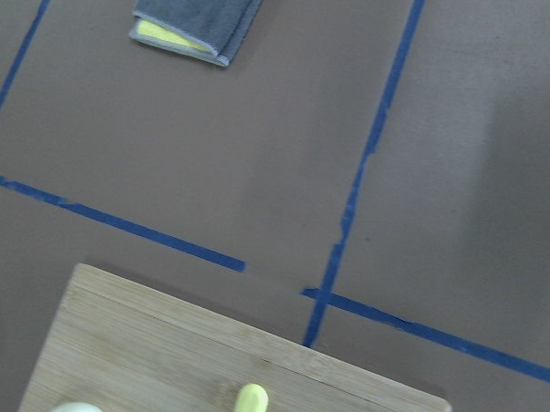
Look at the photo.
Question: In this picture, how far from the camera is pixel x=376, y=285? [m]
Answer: 0.346 m.

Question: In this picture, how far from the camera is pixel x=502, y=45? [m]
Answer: 0.371 m.

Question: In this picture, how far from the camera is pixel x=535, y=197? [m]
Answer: 0.338 m.

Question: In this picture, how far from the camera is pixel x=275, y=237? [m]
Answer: 0.371 m.

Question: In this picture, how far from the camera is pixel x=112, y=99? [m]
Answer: 0.435 m.

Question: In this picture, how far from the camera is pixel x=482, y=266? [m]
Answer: 0.334 m.

